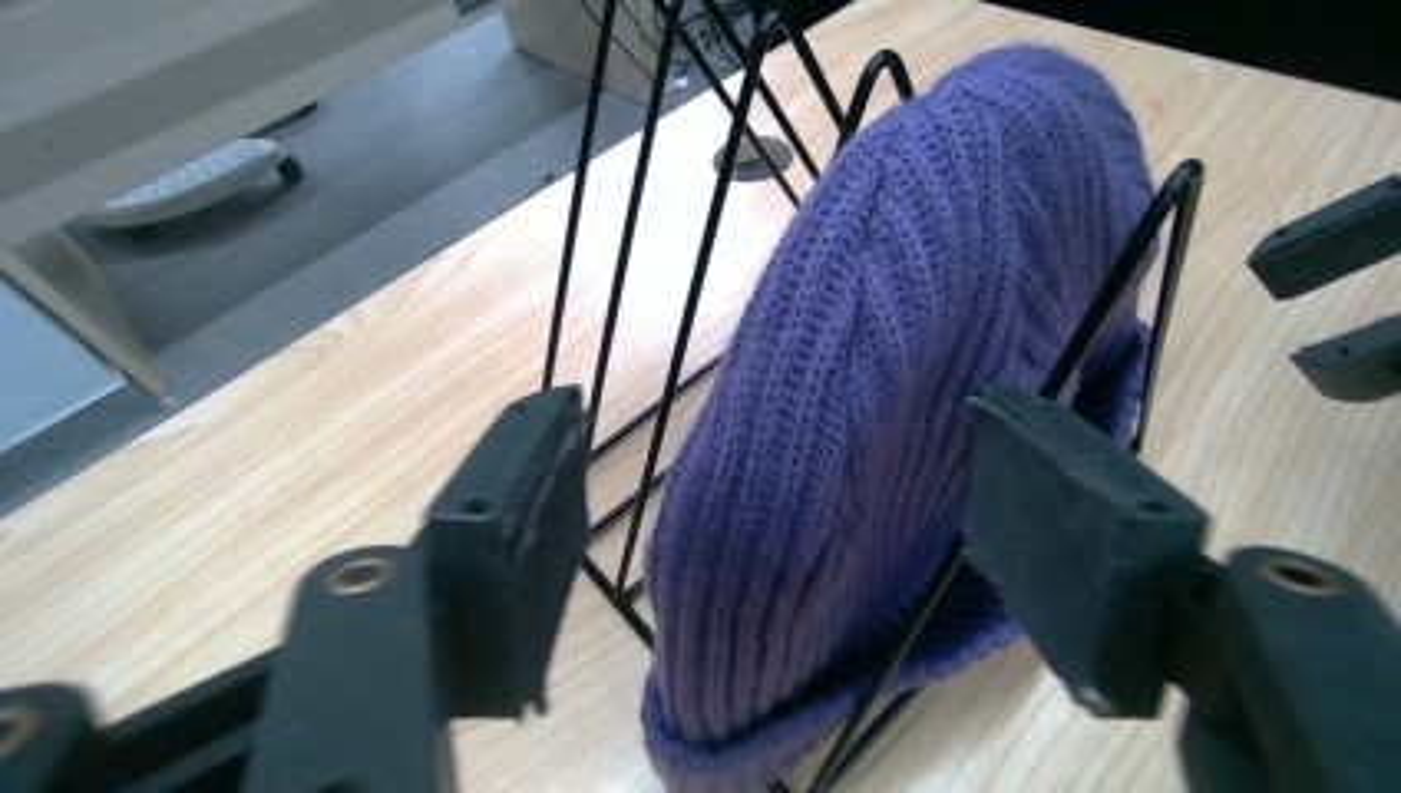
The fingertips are 15.8cm off the tabletop.
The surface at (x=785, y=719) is 5.6cm above the tabletop.
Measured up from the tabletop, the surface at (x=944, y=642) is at 4.4cm.
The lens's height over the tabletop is 25.2cm.
